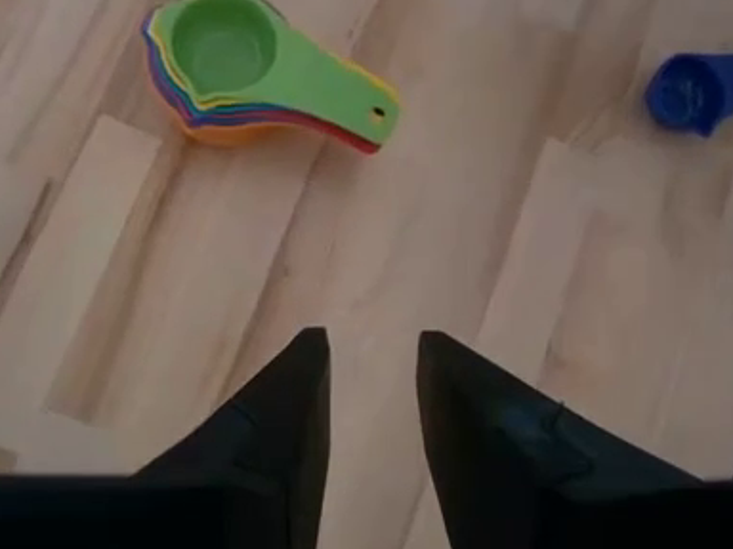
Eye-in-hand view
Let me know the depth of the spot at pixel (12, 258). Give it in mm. 353 mm
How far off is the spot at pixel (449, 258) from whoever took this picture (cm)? 40.4 cm
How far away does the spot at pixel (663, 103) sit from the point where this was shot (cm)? 42.2 cm
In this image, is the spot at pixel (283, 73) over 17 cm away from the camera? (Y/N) Y
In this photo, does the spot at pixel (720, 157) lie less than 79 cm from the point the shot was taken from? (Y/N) Y
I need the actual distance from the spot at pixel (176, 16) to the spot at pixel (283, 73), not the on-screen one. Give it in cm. 6.3 cm
